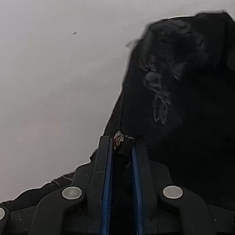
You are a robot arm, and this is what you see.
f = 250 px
Question: What's the depth of point 51,92 in this frame (millimetres)?
Answer: 293 mm

Question: From the camera, how far is point 84,2 (millimetres)?
Answer: 418 mm

Question: checking depth order, point 81,83 or point 91,213 nearer the camera?
Answer: Point 91,213

Question: Which one is closer up, point 131,126 or point 34,182?
Answer: Point 131,126

Question: Range to point 33,170 (millimetres)?
Answer: 236 mm

